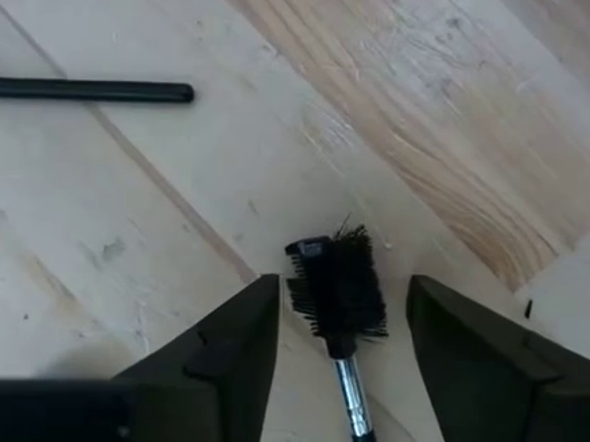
Along the viewing direction, how far away is the wide black-bristled brush?
I'd say 93 mm.
Along the viewing direction, how far away is the silver ferrule?
I'd say 97 mm.
In the wrist camera's image, what's the vertical gap between the silver ferrule and the gripper's pointing direction?
Should be 9 mm down.
